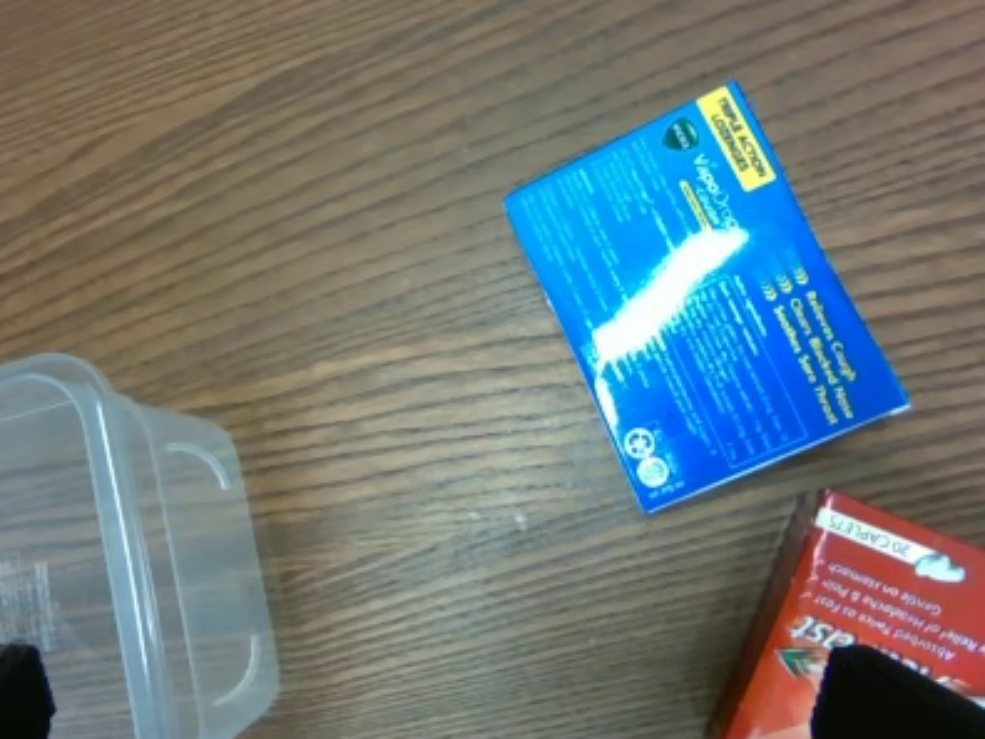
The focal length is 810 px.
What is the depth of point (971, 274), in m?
0.256
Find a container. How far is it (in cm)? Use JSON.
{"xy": [6, 508], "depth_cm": 33.0}
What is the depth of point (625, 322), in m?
0.252
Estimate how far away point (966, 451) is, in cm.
25.1
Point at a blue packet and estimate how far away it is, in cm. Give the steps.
Position in the image: (735, 364)
Edges: (618, 139), (778, 459)
Span in the image = sqrt((778 - 618)**2 + (459 - 139)**2) = 358 px
True span ~ 11.1 cm
Distance = focal length * true span / span in the image = 810 * 11.1 / 358 = 25.1 cm
